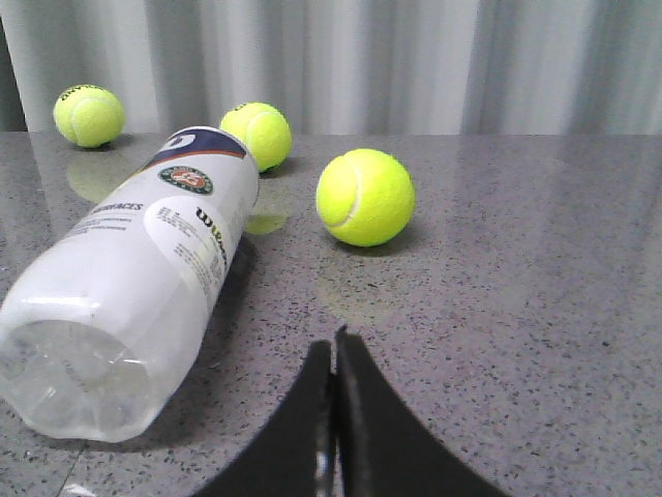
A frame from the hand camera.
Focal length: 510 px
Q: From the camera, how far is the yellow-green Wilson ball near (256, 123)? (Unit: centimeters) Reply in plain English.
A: 45.4 cm.
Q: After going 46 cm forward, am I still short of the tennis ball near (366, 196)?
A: no
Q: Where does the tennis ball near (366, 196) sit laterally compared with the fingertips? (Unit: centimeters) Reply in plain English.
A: Roughly 2.0 cm to the right for the tennis ball near (366, 196).
